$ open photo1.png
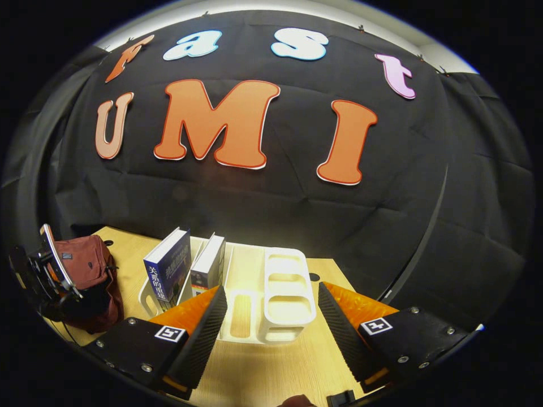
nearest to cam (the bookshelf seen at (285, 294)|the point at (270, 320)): point at (270, 320)
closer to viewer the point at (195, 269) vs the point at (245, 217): point at (195, 269)
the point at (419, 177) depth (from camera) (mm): 531
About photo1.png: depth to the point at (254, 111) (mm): 437
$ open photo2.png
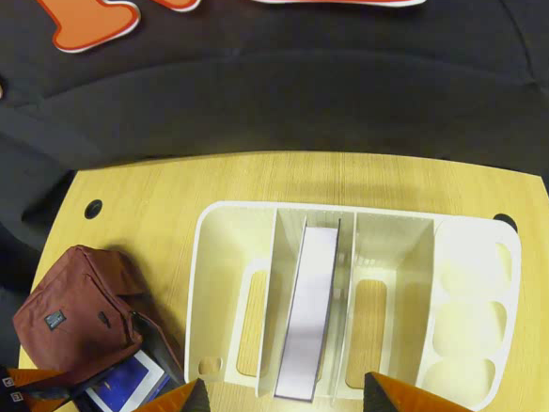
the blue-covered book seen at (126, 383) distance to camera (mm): 364
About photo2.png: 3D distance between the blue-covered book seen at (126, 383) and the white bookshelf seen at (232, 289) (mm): 257
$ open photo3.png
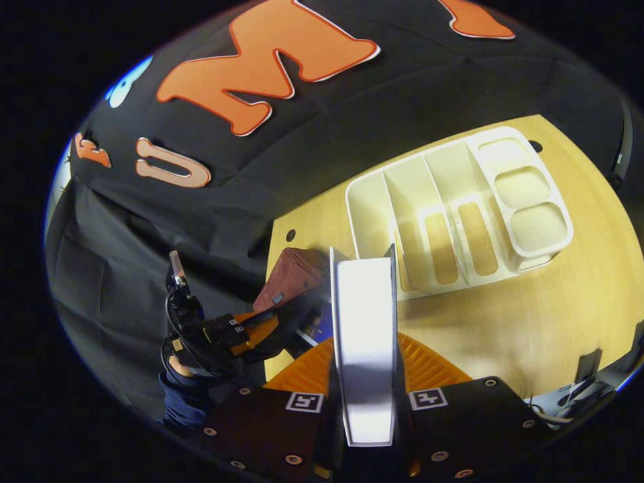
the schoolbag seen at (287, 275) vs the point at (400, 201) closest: point at (400, 201)
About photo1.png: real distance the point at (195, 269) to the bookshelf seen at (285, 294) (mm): 178
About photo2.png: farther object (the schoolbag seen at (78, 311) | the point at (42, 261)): point at (42, 261)
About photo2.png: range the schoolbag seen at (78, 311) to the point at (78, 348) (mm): 74
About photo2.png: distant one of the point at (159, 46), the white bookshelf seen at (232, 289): white bookshelf seen at (232, 289)
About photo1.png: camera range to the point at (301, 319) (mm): 262
